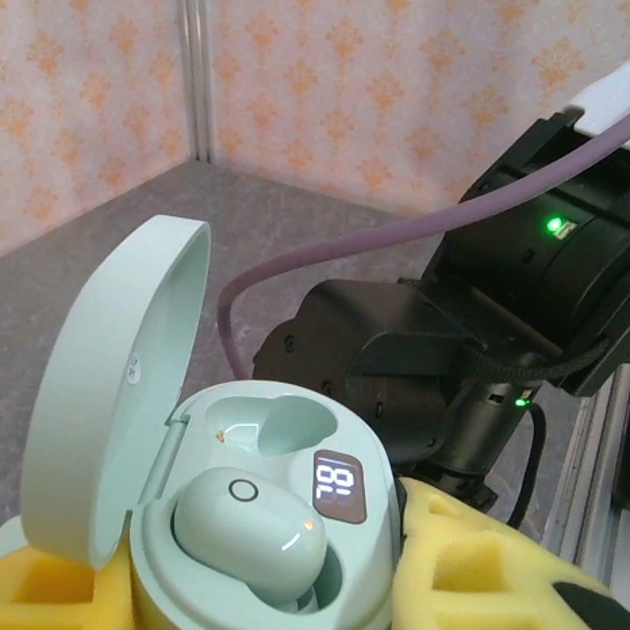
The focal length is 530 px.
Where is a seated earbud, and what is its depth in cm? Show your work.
Location: (248, 521)
Edges: (182, 490), (319, 571)
Span in the image = √((319 - 182)² + (571 - 490)²) = 159 px
Physical span ≈ 2.1 cm
Depth = focal length × physical span / span in the image = 530 × 2.1 / 159 = 7.0 cm
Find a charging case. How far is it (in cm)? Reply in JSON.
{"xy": [221, 615], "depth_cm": 6.2}
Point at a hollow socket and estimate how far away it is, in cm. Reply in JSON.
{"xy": [268, 422], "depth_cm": 10.5}
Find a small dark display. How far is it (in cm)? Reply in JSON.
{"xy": [340, 487], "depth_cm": 8.4}
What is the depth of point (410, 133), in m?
0.782
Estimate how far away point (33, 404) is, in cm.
51.1
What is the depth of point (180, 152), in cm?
97.9
